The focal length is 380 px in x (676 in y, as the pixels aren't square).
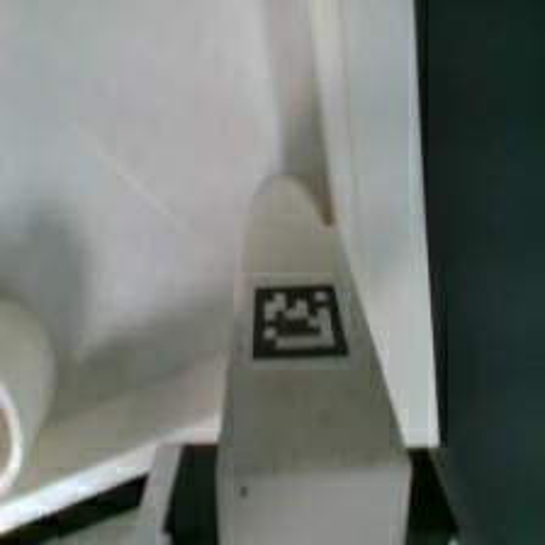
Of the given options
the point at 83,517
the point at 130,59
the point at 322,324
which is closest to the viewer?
the point at 322,324

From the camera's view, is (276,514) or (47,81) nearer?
(276,514)

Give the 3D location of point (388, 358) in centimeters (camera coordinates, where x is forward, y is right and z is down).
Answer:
(13.7, 4.0, 1.8)

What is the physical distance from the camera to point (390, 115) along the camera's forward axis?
0.12m

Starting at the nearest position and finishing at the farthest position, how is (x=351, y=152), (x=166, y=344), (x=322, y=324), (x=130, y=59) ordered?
(x=322, y=324)
(x=351, y=152)
(x=130, y=59)
(x=166, y=344)

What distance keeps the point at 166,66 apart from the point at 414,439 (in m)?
0.12

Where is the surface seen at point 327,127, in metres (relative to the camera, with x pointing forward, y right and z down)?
(0.121, 0.016, -0.025)

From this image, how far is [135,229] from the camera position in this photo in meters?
0.15

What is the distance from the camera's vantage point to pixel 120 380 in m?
0.17

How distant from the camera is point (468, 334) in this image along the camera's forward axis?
0.17 metres

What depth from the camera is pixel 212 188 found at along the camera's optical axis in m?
0.15

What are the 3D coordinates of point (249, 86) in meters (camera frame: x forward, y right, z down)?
(0.144, -0.010, -0.038)

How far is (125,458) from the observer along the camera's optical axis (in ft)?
0.48

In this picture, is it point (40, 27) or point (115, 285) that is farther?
point (115, 285)

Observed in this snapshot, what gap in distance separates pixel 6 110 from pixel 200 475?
12.4 cm

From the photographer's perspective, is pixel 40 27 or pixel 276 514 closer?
pixel 276 514

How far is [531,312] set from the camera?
167 mm

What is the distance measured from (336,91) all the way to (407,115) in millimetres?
22

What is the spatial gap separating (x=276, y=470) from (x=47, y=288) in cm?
13.6

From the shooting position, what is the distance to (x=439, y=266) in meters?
0.16

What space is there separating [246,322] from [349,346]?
2.3 cm

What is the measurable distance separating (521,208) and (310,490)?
0.449 feet

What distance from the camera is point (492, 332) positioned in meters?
0.17
